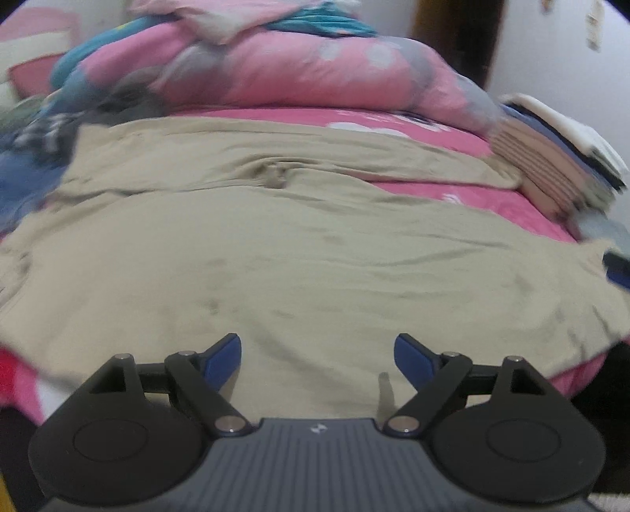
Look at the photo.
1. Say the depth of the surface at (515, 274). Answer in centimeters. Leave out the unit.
26.1
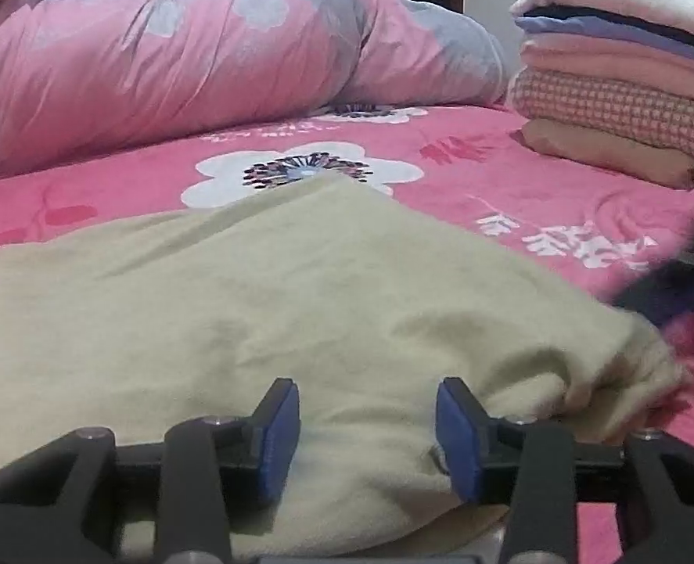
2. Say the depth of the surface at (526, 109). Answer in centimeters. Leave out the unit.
72.6
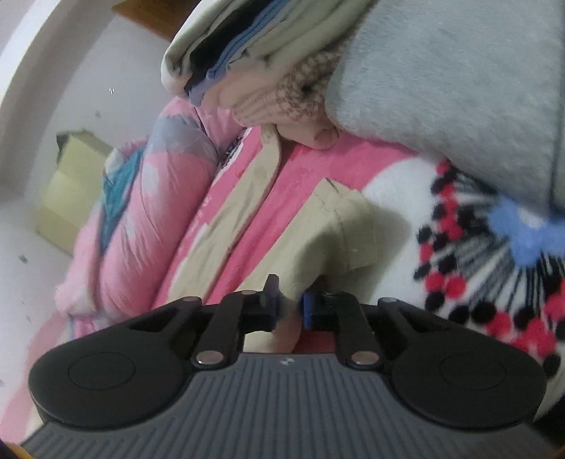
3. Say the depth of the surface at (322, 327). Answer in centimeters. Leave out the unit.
9.2
